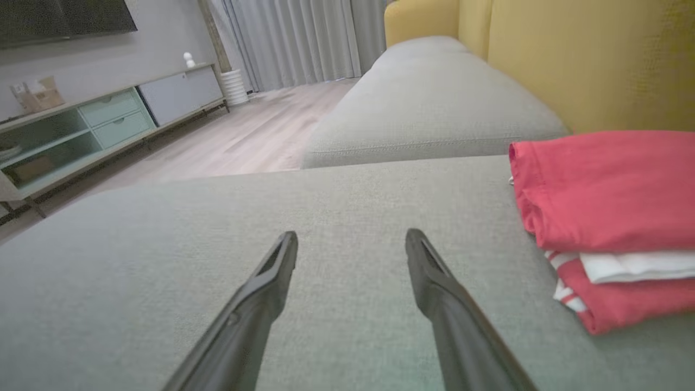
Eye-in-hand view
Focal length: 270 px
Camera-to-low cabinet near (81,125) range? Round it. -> 65 inches
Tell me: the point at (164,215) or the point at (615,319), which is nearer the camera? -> the point at (615,319)
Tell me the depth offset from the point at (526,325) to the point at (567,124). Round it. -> 14 inches
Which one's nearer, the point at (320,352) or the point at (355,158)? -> the point at (320,352)
